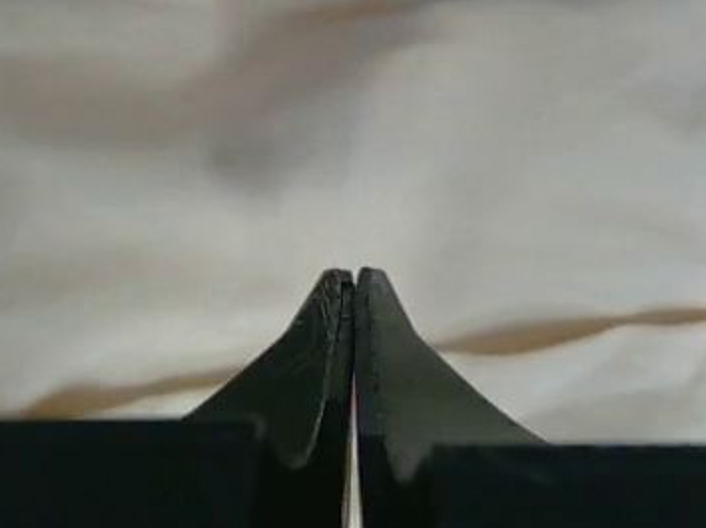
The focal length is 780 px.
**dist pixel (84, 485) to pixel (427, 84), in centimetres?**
13.1

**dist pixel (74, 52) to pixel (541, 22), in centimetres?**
8.9

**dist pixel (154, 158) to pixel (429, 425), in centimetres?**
9.1

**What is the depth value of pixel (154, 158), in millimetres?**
148

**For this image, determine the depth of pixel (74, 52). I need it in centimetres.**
13.5

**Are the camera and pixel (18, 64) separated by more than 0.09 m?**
Yes.

